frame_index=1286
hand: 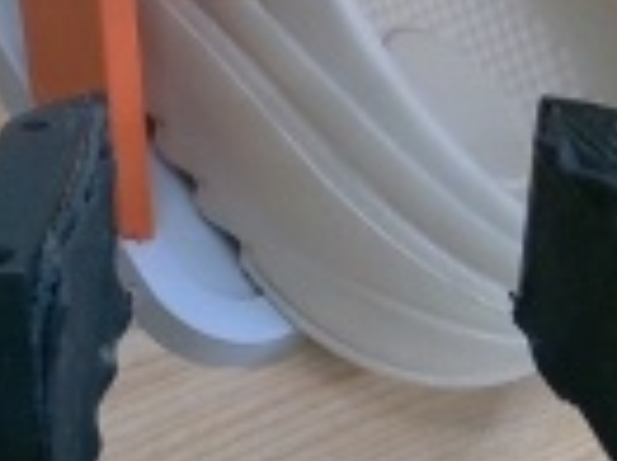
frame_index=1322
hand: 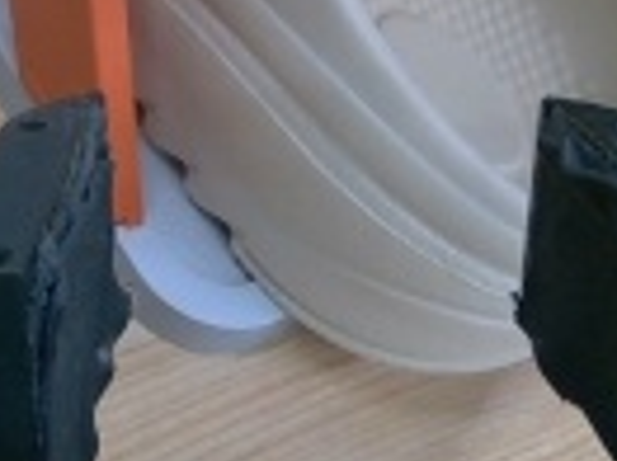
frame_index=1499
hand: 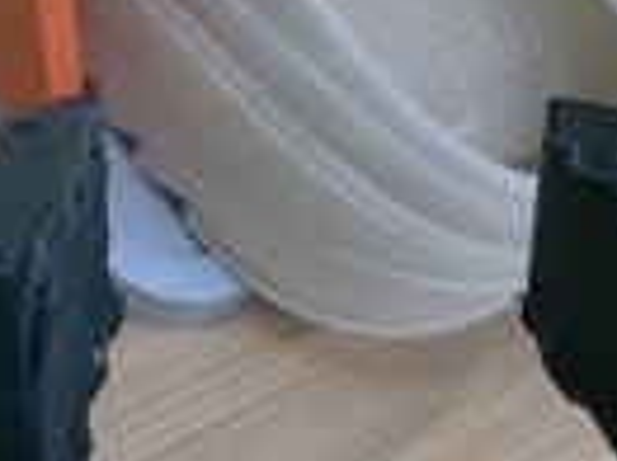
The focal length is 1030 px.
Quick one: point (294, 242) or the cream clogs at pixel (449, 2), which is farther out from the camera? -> The cream clogs at pixel (449, 2)
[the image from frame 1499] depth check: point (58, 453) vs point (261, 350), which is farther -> Point (261, 350)
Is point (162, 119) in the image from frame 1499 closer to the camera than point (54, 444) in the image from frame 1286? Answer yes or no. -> No
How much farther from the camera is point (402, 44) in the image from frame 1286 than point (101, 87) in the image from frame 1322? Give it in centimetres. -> 3.0 centimetres
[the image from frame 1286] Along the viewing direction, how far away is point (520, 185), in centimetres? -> 19.9 centimetres
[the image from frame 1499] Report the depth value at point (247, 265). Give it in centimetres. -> 19.2 centimetres
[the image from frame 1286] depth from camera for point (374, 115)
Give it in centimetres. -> 16.9 centimetres
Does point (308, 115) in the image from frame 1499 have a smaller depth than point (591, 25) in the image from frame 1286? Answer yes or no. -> Yes
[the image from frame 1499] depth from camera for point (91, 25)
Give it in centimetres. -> 18.9 centimetres
